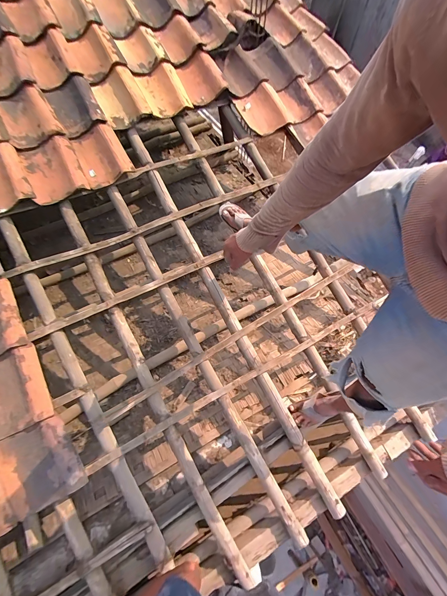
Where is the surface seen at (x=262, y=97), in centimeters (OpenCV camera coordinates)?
(18.1, -94.4, 126.1)

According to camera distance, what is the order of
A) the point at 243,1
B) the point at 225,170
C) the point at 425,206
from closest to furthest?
the point at 425,206 → the point at 243,1 → the point at 225,170

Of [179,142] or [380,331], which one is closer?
[380,331]

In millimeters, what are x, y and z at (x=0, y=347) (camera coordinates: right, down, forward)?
(-742, 165, 870)

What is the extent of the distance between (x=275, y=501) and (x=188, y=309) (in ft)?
3.138

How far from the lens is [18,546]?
37.23 inches

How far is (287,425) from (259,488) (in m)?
0.430

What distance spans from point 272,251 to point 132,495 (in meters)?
0.928

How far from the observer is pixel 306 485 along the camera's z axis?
3.543ft

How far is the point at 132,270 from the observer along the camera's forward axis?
5.336 ft

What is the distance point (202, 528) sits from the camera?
42.65 inches

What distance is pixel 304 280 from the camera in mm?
1491

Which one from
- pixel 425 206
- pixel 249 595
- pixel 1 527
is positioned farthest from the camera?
pixel 249 595

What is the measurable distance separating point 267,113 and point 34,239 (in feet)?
4.849

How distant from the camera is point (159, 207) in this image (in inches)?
74.34

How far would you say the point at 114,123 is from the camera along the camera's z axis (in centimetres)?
115.2

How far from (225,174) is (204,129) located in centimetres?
47.6

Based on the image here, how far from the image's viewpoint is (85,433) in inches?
44.96

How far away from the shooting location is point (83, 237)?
3.555 feet

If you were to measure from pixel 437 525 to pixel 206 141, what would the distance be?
3.117 meters

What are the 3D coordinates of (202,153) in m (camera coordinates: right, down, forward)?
(-0.098, -0.668, 1.234)

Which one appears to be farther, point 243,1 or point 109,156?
point 243,1
